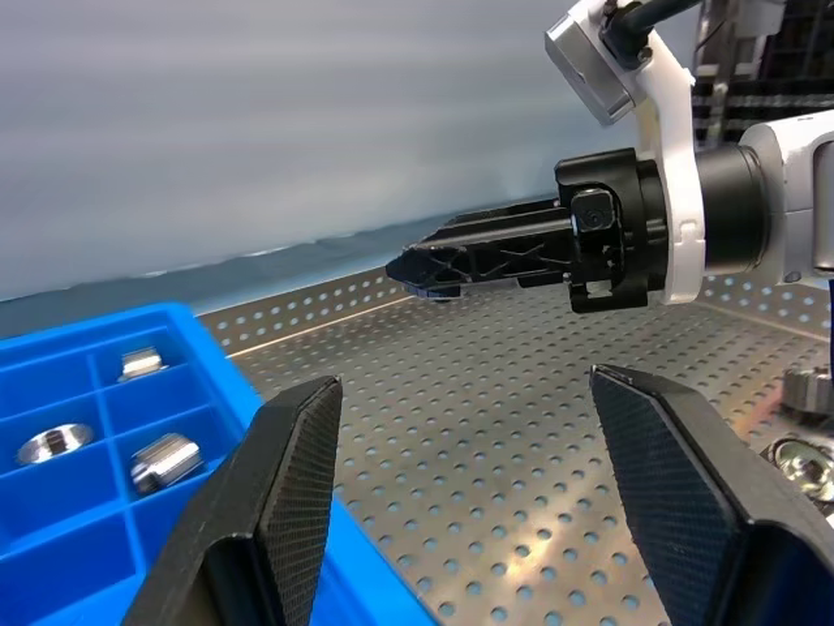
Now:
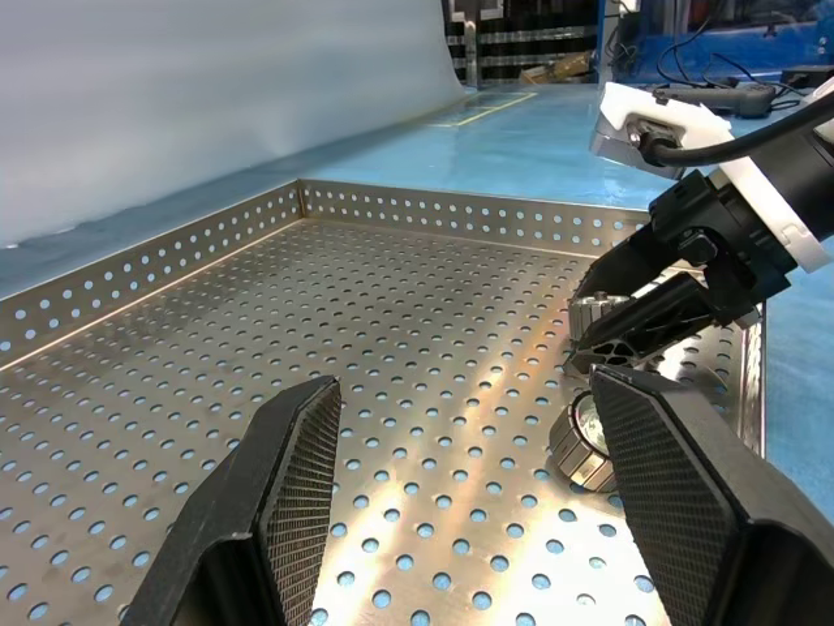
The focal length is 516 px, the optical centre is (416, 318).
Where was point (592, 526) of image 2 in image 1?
hidden
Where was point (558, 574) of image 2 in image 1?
hidden
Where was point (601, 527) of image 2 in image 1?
hidden
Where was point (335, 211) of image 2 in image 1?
hidden
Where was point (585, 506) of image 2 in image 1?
hidden
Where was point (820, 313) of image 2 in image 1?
out of view
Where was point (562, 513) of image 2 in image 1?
hidden
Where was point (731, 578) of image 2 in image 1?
on the gripper
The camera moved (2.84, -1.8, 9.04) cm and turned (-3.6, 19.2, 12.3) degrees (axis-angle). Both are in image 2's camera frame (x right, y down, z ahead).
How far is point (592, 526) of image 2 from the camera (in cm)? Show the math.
In image 1: hidden, so can't triangulate
Estimated depth ≈ 19.4 cm
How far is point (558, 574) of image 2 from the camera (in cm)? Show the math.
In image 1: hidden, so can't triangulate
Estimated depth ≈ 18.0 cm
